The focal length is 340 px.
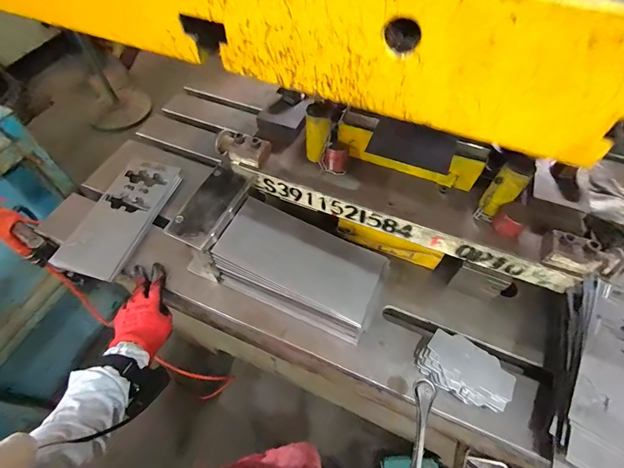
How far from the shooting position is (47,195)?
95.6cm

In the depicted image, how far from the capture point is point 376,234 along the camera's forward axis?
602 mm

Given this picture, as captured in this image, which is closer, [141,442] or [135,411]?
[135,411]

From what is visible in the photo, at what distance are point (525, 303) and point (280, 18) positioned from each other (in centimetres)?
60.1

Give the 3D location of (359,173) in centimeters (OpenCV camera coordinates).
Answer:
(8.2, -10.5, 58.5)

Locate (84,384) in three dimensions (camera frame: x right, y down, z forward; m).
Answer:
(-0.299, 0.197, 0.446)

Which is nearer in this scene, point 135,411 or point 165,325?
point 135,411

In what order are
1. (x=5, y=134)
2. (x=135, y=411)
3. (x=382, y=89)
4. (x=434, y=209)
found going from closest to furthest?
1. (x=382, y=89)
2. (x=135, y=411)
3. (x=434, y=209)
4. (x=5, y=134)

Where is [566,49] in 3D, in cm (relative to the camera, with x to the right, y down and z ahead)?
(13.2, -9.6, 17.6)

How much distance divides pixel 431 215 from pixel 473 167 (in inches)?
3.96

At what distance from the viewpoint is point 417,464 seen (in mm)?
382

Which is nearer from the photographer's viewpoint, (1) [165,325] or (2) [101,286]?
(1) [165,325]

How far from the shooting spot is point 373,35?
0.210 m

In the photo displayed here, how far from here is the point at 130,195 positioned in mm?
714

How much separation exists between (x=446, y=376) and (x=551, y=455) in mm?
161

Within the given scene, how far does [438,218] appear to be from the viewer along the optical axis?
531mm

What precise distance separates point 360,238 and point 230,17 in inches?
17.23

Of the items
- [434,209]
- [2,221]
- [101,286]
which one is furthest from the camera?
[101,286]

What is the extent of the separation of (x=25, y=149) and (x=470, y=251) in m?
1.034

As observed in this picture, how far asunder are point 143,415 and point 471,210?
1.413 m

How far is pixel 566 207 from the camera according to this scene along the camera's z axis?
1.695 feet

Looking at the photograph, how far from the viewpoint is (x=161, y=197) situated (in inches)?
27.43

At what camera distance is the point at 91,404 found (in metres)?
0.423
